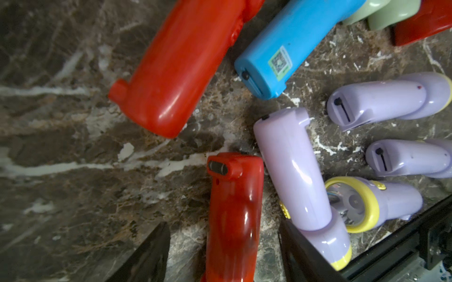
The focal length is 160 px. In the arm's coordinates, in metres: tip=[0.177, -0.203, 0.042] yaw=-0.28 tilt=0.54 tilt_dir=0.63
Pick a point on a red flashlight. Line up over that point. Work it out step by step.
Red flashlight: pixel (234, 207)
Spot straight below the gripper: (220, 224)
Offset right in the image ≈ 0.008 m
Offset up in the image ≈ 0.011 m
Image right, in the arm's axes = (cos(yaw), sin(yaw)) = (cos(-0.28), sin(-0.28)) = (0.961, -0.276)
Image up, in the arm's axes = (-sin(yaw), cos(yaw)) = (0.276, 0.961)
Move = offset right × image right + offset up × image up = 0.008 × (0.961, -0.276) + 0.011 × (0.276, 0.961) = (0.011, 0.008) m
Target = tip + move = (0.177, -0.203) + (0.011, 0.008) = (0.188, -0.195) m
Length of the move = √(0.011² + 0.008²) = 0.014 m
Lined up before the move (within 0.02 m)? 0.014 < 0.02, so yes
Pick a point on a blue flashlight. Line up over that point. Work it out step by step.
Blue flashlight: pixel (293, 44)
Spot straight below the gripper: (220, 224)
Offset right in the image ≈ 0.049 m
Offset up in the image ≈ 0.110 m
Image right, in the arm's axes = (cos(yaw), sin(yaw)) = (cos(-0.28), sin(-0.28)) = (0.961, -0.276)
Image up, in the arm's axes = (-sin(yaw), cos(yaw)) = (0.276, 0.961)
Move = offset right × image right + offset up × image up = 0.049 × (0.961, -0.276) + 0.110 × (0.276, 0.961) = (0.077, 0.092) m
Target = tip + move = (0.177, -0.203) + (0.077, 0.092) = (0.254, -0.111) m
Length of the move = √(0.077² + 0.092²) = 0.120 m
Lined up before the move (within 0.02 m)? 0.120 ≥ 0.02, so no
